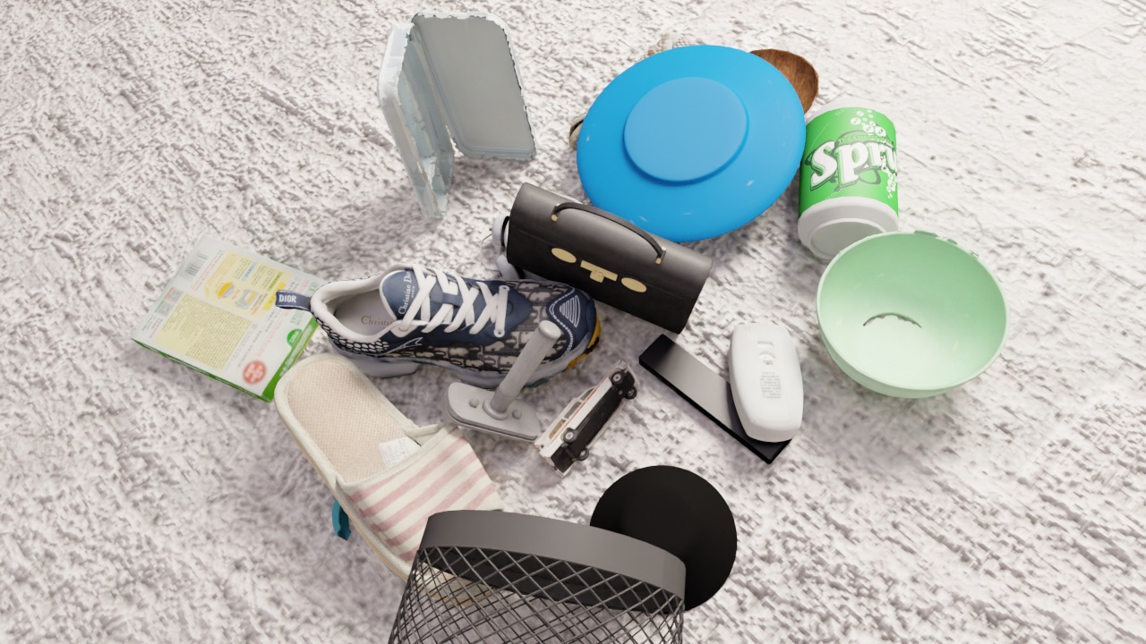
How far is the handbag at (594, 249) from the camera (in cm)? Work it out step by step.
Edges: (505, 219), (698, 295)
True span across the view ≈ 17.2 cm
Span in the image = √((698 − 505)² + (295 − 219)²) = 207 px
Focal length ≈ 820 px
Distance = focal length × true span ÷ span in the image = 820 × 17.2 ÷ 207 = 68.1 cm
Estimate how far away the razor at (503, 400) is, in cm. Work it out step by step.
Edges: (541, 320), (516, 439)
True span across the view ≈ 10.3 cm
Span in the image = √((541 − 516)² + (439 − 320)²) = 122 px
Distance = focal length × true span ÷ span in the image = 820 × 10.3 ÷ 122 = 69.2 cm
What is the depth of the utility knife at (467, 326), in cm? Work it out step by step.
Edges: (376, 289), (549, 310)
True span across the view ≈ 16.9 cm
Span in the image = √((549 − 376)² + (310 − 289)²) = 174 px
Distance = focal length × true span ÷ span in the image = 820 × 16.9 ÷ 174 = 79.6 cm
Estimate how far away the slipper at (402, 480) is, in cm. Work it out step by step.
Edges: (279, 381), (413, 562)
True span across the view ≈ 19.0 cm
Span in the image = √((413 − 279)² + (562 − 381)²) = 225 px
Distance = focal length × true span ÷ span in the image = 820 × 19.0 ÷ 225 = 69.2 cm
